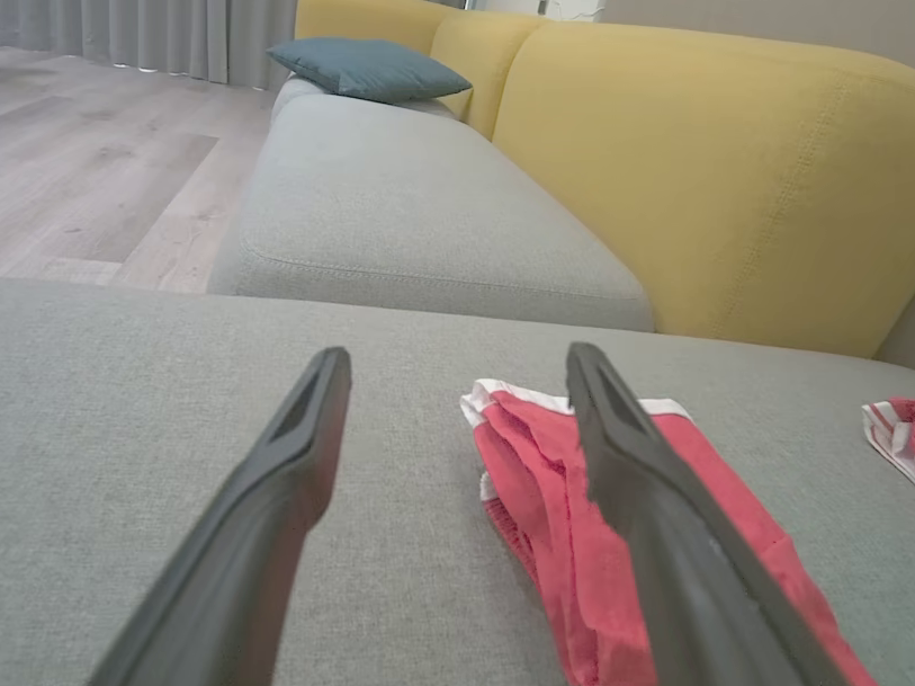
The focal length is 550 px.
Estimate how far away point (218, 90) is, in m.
3.08
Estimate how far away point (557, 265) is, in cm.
71.7
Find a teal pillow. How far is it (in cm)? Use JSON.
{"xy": [367, 69], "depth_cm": 159.4}
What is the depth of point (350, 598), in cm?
22.3
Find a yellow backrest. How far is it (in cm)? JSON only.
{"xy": [762, 162], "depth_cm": 64.8}
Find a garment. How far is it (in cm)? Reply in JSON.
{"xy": [572, 553], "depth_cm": 19.9}
